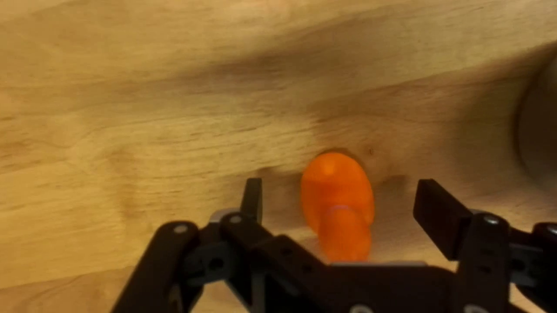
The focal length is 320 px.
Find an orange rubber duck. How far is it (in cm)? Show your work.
Pixel: (337, 187)
Edge pixels: (301, 207), (374, 207)
Size in the image = 374 - 301 = 73 px
Actual size ≈ 3.7 cm
Distance from the camera = focal length · actual size / size in the image = 320 · 3.7 / 73 = 16.2 cm
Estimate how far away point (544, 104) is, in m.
0.140
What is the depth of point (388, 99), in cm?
15.9
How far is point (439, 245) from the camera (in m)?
0.138
